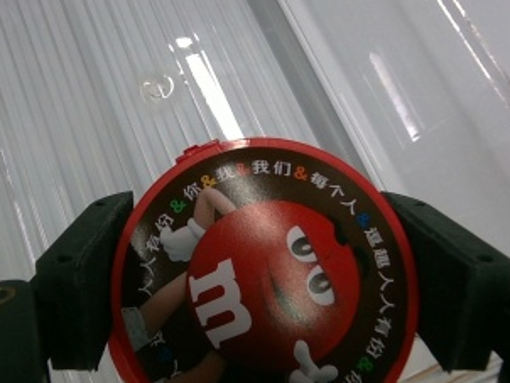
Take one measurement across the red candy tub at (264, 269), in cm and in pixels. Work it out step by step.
True size ≈ 5.6 cm
Edges: (115, 265), (412, 265)
Apparent size = 412 - 115 = 297 px
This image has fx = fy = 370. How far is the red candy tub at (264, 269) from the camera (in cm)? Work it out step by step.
Distance = focal length * true size / apparent size = 370 * 5.6 / 297 = 7.0 cm
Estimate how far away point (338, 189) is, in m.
0.070
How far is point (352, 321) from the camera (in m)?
0.064
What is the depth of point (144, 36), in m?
0.177
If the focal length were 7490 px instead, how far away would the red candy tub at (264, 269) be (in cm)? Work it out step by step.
Distance = focal length * true size / apparent size = 7490 * 5.6 / 297 = 141.2 cm
